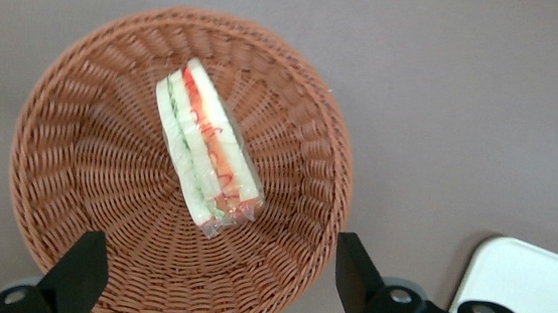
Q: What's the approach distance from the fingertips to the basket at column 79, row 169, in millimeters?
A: 207 mm
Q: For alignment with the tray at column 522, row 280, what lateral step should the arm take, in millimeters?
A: right by 302 mm
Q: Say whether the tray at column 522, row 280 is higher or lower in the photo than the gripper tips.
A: lower
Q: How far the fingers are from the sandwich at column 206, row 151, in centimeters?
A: 12.4 cm
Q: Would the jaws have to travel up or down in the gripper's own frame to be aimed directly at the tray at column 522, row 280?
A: down
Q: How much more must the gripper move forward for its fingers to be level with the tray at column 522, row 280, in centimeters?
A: 22.8 cm
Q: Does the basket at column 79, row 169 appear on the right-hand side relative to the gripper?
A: no
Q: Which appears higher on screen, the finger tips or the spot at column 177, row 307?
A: the finger tips
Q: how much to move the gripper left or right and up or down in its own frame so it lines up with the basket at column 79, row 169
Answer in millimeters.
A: left by 154 mm and down by 35 mm
